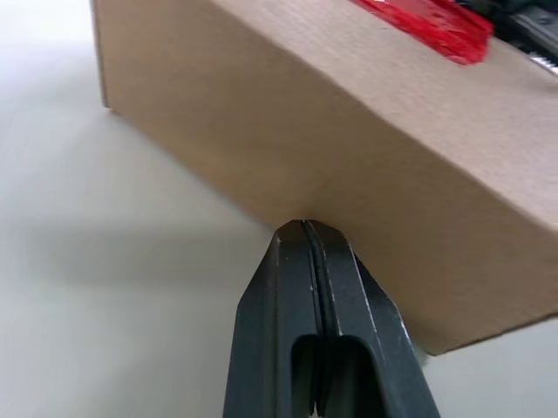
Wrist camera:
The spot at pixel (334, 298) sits 60 mm from the camera.
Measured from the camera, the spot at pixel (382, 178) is 74 mm away.
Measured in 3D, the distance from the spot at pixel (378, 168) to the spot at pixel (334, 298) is 30 mm.
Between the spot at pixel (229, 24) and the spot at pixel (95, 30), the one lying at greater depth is the spot at pixel (95, 30).
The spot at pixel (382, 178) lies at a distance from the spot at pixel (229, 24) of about 46 mm.
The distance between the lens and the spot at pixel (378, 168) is 73 mm.
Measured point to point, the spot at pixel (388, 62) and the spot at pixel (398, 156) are 28 mm apart.
